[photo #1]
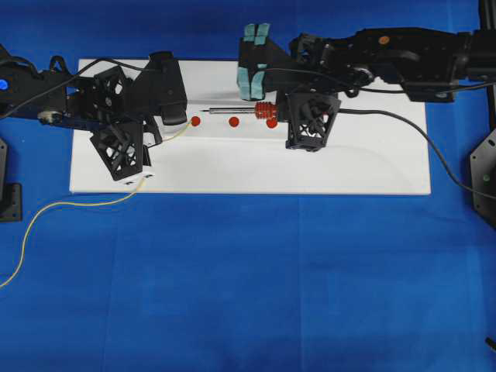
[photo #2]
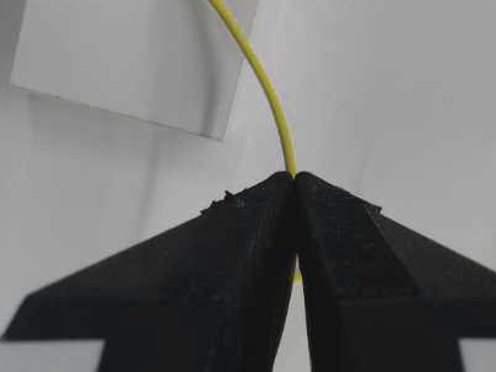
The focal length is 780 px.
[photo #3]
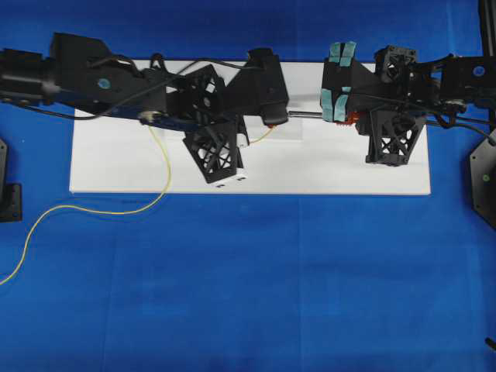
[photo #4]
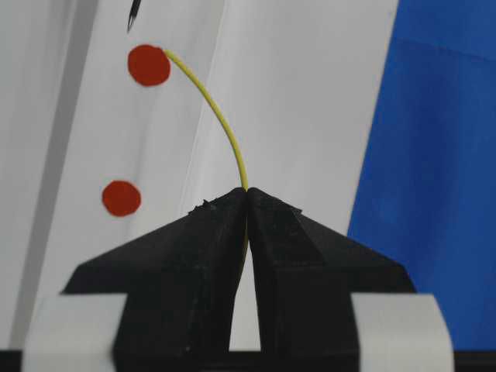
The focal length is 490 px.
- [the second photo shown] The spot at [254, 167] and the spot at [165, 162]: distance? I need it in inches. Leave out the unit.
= 1.0
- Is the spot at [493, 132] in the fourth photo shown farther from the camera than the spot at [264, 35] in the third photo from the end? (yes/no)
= Yes.
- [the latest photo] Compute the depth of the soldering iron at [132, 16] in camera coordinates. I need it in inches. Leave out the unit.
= 8.3
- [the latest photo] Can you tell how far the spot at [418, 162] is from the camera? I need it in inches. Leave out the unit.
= 10.0
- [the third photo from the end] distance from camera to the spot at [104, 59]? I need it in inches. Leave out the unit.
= 7.6
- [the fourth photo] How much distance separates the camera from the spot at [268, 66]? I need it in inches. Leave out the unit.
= 9.2
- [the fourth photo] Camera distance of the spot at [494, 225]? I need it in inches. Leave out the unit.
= 9.9
